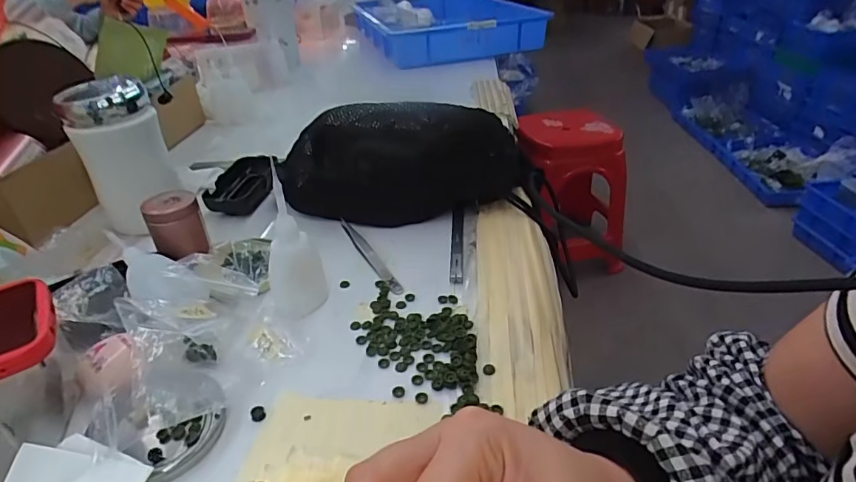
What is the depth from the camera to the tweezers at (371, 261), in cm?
45.3
